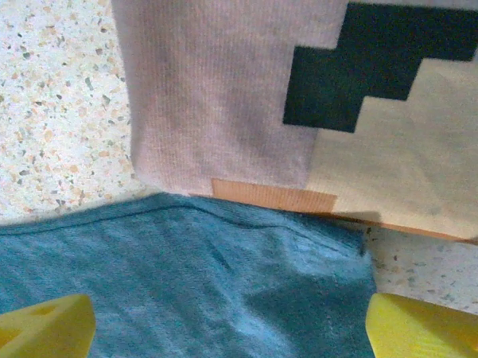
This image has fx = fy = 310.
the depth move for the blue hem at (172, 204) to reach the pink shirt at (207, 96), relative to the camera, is closer
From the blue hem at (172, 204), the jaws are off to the right as seen in the photo.
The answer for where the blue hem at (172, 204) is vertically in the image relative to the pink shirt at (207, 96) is down.
